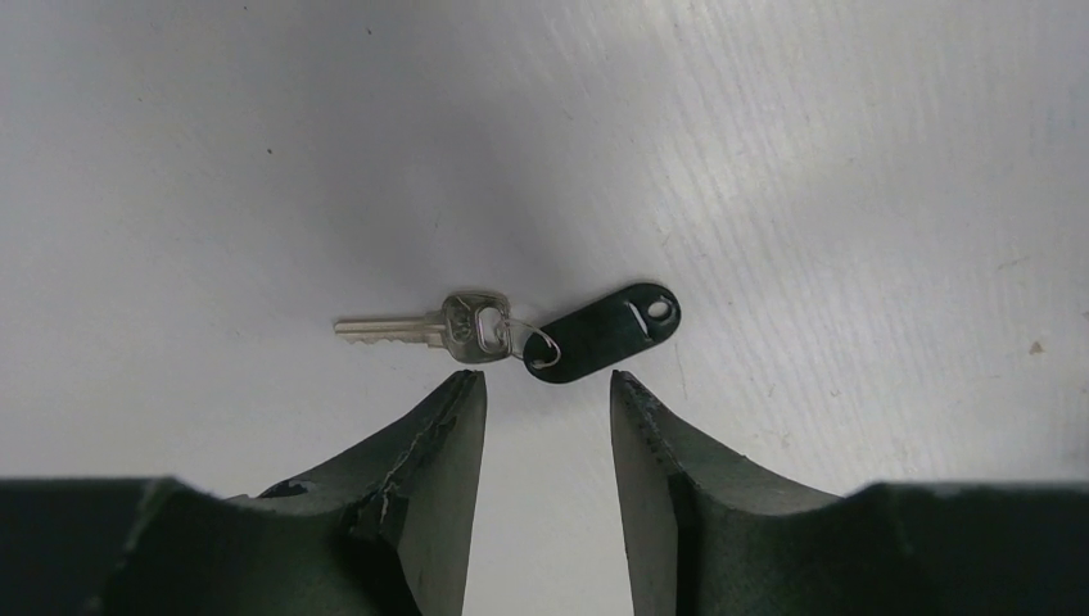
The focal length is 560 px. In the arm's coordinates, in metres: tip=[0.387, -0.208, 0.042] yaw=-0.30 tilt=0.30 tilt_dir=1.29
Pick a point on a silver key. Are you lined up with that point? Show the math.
Silver key: at (451, 330)
Going straight down, the gripper lands at: (547, 337)
Error right in the picture ≈ -0.028 m
Error up in the picture ≈ 0.001 m
Picture right, in the arm's axes = (cos(yaw), sin(yaw)) = (cos(-0.30), sin(-0.30)) = (0.955, -0.296)
Picture up, in the arm's axes = (-sin(yaw), cos(yaw)) = (0.296, 0.955)
Move = error right · picture right + error up · picture up = -0.028 · (0.955, -0.296) + 0.001 · (0.296, 0.955) = (-0.026, 0.009) m
Goal = tip + move = (0.387, -0.208) + (-0.026, 0.009) = (0.361, -0.199) m
Distance to move = √((-0.026)² + 0.009²) = 0.028 m
Lined up (within 0.02 m)? 0.028 ≥ 0.02, so no
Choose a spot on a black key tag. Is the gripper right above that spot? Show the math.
Black key tag: at (626, 324)
Going straight down, the gripper lands at: (547, 337)
Error right in the picture ≈ 0.024 m
Error up in the picture ≈ 0.005 m
Picture right, in the arm's axes = (cos(yaw), sin(yaw)) = (cos(-0.30), sin(-0.30)) = (0.955, -0.296)
Picture up, in the arm's axes = (-sin(yaw), cos(yaw)) = (0.296, 0.955)
Move = error right · picture right + error up · picture up = 0.024 · (0.955, -0.296) + 0.005 · (0.296, 0.955) = (0.024, -0.002) m
Goal = tip + move = (0.387, -0.208) + (0.024, -0.002) = (0.411, -0.210) m
Distance to move = √(0.024² + (-0.002)²) = 0.024 m
Lined up (within 0.02 m)? 0.024 ≥ 0.02, so no
